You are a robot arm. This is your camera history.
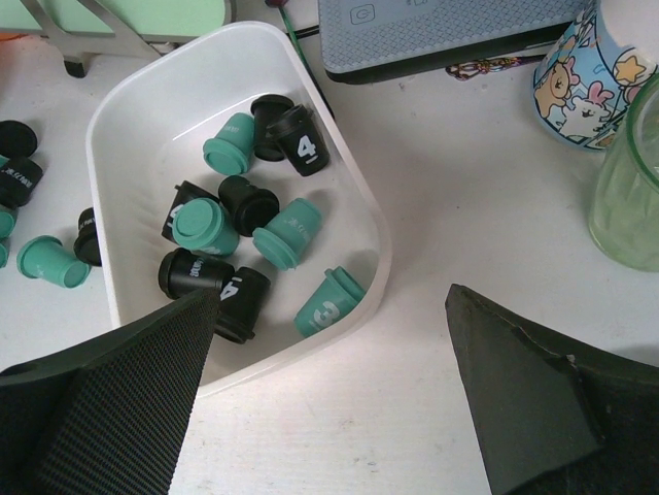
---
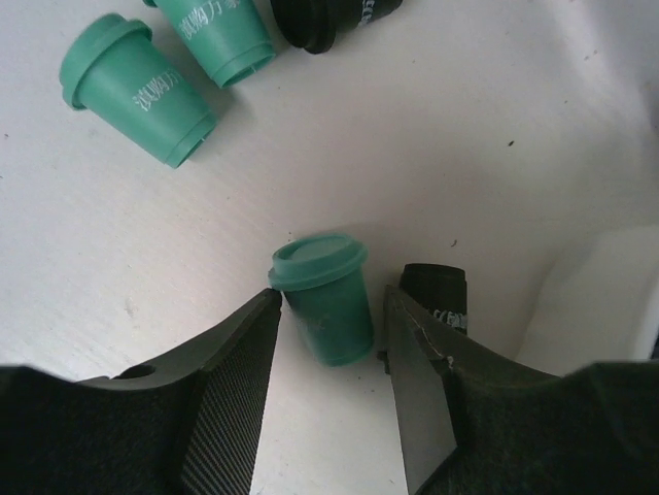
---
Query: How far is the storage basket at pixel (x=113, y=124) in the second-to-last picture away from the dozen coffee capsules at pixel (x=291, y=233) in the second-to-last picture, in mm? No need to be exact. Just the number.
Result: 171
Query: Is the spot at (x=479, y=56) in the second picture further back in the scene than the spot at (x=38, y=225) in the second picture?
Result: yes
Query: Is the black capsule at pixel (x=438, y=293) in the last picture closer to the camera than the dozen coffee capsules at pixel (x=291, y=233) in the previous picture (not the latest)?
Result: yes
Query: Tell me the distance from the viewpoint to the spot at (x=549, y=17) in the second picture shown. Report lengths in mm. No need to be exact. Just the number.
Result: 173
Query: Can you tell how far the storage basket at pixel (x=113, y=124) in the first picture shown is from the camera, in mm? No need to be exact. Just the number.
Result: 306
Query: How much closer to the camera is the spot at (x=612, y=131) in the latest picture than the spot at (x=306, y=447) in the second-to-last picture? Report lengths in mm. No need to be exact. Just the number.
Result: 61
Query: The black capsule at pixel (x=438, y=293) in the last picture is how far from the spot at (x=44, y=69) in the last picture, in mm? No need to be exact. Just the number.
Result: 162
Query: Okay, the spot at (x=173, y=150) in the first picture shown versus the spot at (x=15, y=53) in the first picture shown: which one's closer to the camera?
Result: spot at (x=173, y=150) in the first picture shown
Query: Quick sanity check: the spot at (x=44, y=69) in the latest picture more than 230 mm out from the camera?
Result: no
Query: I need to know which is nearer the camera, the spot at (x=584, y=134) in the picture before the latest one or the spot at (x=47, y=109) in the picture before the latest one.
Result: spot at (x=584, y=134) in the picture before the latest one
